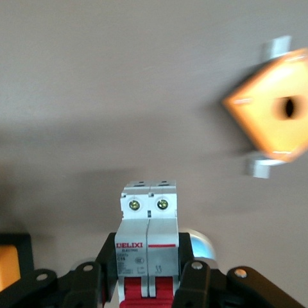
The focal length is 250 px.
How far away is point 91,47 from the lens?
278mm

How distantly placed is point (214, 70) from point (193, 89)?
3.1 centimetres

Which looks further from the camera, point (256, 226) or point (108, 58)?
point (256, 226)

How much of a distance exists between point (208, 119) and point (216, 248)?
16.8 centimetres

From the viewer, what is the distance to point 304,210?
0.997ft

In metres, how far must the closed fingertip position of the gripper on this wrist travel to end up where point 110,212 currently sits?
0.16

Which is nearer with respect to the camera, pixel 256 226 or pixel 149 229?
pixel 149 229

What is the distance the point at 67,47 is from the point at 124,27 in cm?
6.8

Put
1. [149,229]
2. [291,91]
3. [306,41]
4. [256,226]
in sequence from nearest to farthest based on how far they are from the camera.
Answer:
[149,229] → [291,91] → [306,41] → [256,226]

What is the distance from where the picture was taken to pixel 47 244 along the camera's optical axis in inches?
13.00

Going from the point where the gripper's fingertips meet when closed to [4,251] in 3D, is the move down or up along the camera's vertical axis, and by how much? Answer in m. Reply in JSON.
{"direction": "down", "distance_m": 0.051}

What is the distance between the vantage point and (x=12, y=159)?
0.31 meters

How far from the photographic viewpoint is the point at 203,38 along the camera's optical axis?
0.27 meters

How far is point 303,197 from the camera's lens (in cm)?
30.1

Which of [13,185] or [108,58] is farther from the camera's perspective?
[13,185]

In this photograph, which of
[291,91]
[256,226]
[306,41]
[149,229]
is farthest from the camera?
[256,226]

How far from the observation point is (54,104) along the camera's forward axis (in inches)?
11.53

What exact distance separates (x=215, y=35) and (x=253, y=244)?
26.0 centimetres

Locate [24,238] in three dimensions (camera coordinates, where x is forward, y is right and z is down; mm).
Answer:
(321, -164, 107)

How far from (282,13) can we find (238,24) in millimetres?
47

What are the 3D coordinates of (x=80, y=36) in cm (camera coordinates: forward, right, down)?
(27.6, -8.2, -13.0)

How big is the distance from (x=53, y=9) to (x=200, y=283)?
0.30 metres

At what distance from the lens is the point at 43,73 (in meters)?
0.29

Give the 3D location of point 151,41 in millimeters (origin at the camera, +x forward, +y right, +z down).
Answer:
(273, -2, -124)

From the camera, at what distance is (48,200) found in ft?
1.04

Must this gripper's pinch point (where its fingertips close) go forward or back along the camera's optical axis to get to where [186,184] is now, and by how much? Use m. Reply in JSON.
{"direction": "forward", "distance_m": 0.140}

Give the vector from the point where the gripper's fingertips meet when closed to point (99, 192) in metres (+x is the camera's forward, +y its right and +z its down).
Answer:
(0.148, -0.064, -0.013)
